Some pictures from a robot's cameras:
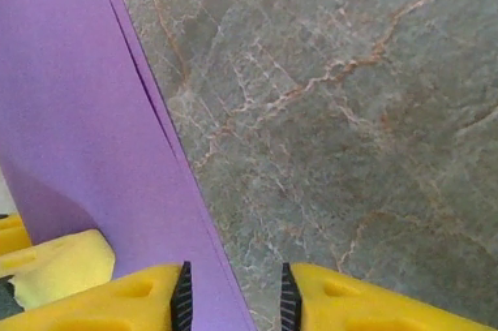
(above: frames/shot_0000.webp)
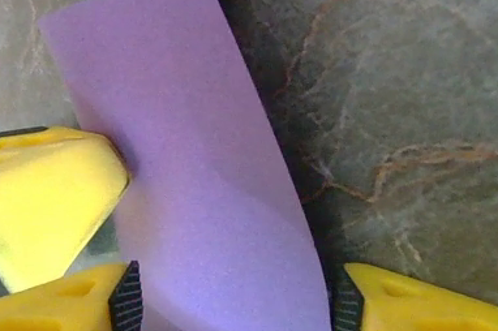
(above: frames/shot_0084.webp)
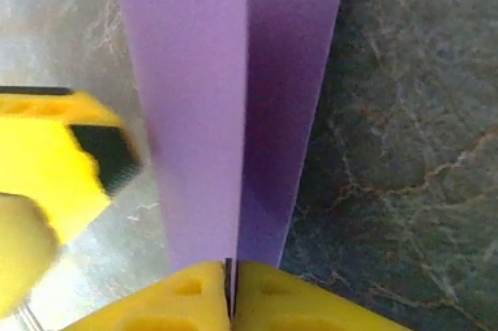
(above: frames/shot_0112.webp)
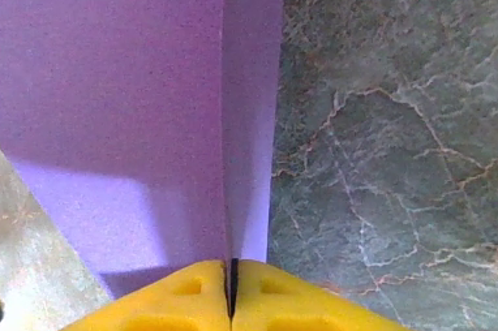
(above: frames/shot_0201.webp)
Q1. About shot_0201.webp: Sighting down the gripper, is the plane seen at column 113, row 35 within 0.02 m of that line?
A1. No

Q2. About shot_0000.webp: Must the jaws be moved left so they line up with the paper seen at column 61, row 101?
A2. Yes

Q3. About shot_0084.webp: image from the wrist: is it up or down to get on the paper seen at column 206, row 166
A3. Up

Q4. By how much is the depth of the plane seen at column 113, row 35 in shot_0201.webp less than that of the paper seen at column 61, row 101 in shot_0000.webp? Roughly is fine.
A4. 0.08 m

